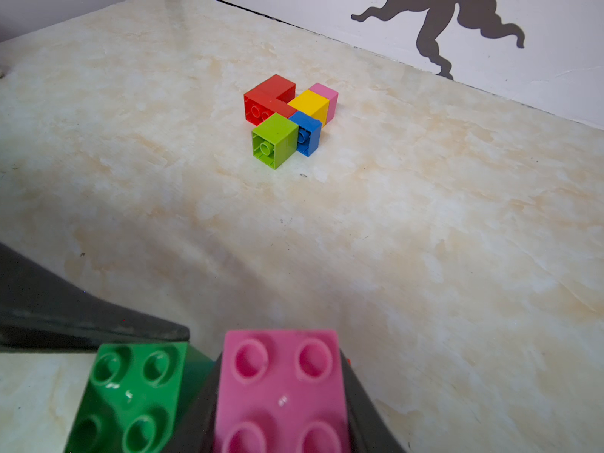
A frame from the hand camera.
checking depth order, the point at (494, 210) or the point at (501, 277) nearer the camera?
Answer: The point at (501, 277)
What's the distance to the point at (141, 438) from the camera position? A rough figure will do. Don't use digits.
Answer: Three inches
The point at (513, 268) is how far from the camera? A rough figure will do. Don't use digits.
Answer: Nine inches
